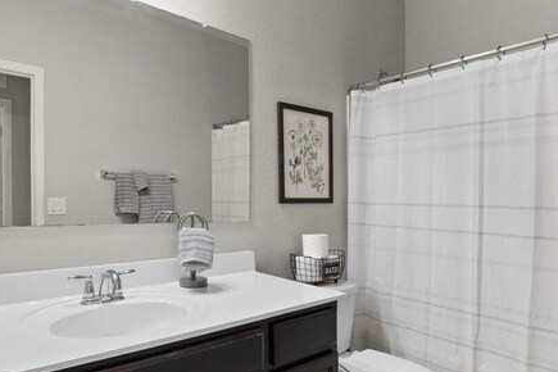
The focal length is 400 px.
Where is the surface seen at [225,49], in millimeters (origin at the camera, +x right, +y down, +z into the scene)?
(-258, -634, 1850)

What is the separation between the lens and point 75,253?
136 centimetres

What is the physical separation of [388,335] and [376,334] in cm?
8

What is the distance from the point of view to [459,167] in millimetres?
2042

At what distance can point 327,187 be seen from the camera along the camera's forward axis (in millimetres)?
2333

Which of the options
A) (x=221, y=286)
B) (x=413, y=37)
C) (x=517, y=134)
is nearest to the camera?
(x=221, y=286)

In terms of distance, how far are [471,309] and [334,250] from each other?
2.27ft

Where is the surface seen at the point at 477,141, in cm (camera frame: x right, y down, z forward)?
(92, -20, 200)

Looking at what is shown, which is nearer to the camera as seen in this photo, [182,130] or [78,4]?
[78,4]

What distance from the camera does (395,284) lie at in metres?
2.24

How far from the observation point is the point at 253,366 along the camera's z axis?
1.18 meters

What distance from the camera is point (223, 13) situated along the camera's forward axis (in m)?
1.86

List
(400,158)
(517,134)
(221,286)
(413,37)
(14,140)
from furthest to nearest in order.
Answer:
1. (413,37)
2. (400,158)
3. (517,134)
4. (221,286)
5. (14,140)

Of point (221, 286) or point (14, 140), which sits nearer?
point (14, 140)

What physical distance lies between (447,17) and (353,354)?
7.33ft

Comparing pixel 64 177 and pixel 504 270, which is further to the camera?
pixel 504 270

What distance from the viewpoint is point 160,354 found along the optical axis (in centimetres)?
96

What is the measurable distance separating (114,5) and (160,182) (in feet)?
2.33

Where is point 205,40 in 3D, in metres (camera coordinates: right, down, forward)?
(-0.34, -0.66, 1.78)

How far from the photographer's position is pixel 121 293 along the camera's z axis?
4.28 ft

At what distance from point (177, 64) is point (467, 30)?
6.50 ft

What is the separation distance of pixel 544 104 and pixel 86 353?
198 centimetres

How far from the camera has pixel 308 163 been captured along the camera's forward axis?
2.21m
